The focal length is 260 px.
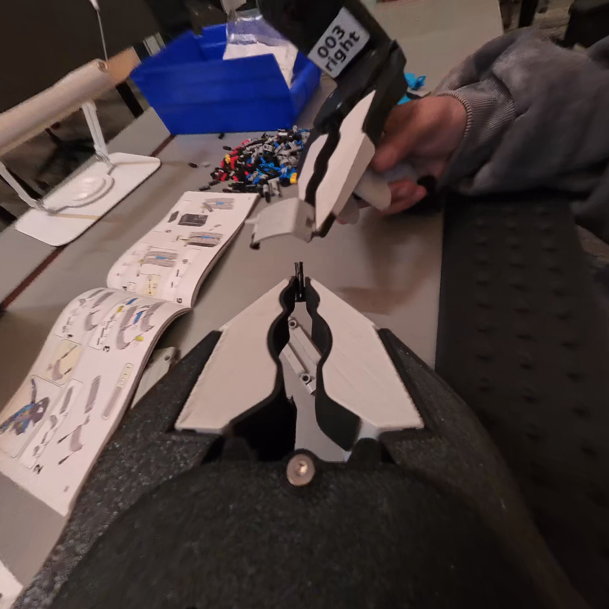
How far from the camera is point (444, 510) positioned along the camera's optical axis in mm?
46

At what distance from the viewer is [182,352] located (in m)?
0.24

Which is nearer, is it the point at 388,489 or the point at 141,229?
the point at 388,489

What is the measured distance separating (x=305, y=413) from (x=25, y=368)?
0.995ft

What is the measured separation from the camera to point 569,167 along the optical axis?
0.697ft

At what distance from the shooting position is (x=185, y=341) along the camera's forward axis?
25.0 centimetres

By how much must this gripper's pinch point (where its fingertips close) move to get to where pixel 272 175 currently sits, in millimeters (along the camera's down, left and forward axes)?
(-171, 46, 213)

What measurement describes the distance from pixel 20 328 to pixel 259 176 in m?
0.35

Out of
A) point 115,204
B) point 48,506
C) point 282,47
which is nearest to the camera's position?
point 48,506

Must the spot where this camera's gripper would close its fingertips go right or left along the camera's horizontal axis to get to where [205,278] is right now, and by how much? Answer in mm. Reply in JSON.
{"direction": "left", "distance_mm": 113}

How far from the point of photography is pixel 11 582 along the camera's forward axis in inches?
6.79

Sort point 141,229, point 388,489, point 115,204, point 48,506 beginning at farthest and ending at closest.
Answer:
point 115,204 > point 141,229 > point 48,506 > point 388,489

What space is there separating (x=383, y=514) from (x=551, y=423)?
167 mm

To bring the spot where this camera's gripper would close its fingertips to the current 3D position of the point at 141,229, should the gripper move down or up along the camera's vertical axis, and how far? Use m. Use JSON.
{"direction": "up", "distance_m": 0.093}

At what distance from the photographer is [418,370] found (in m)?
0.08

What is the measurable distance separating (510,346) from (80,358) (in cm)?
36.1

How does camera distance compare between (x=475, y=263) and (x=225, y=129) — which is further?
(x=225, y=129)

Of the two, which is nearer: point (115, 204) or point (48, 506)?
point (48, 506)

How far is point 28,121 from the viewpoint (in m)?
0.29

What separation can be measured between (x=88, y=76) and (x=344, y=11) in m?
0.34

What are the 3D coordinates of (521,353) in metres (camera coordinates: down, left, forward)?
(0.033, -0.145, 0.170)

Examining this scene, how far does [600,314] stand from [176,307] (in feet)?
1.13

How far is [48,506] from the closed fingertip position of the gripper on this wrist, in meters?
0.26

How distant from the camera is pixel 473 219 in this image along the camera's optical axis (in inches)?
9.42

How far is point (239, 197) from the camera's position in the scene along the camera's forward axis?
1.160ft

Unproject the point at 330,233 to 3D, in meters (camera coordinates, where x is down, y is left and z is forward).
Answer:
(-0.081, -0.029, 0.291)

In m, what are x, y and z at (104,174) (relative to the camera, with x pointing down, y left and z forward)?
(-0.235, 0.360, 0.461)
